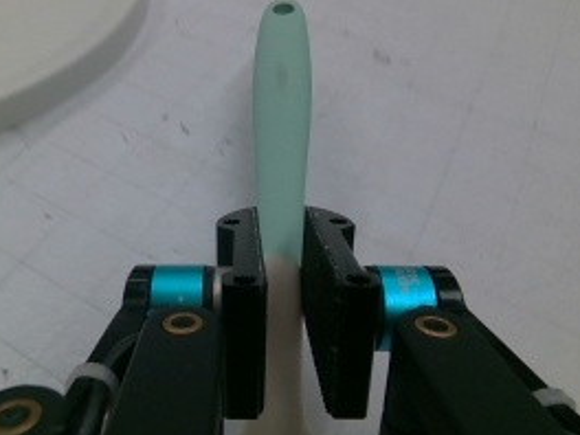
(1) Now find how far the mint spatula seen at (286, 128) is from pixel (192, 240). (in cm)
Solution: 4.4 cm
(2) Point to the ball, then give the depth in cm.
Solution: I can't spot any ball.
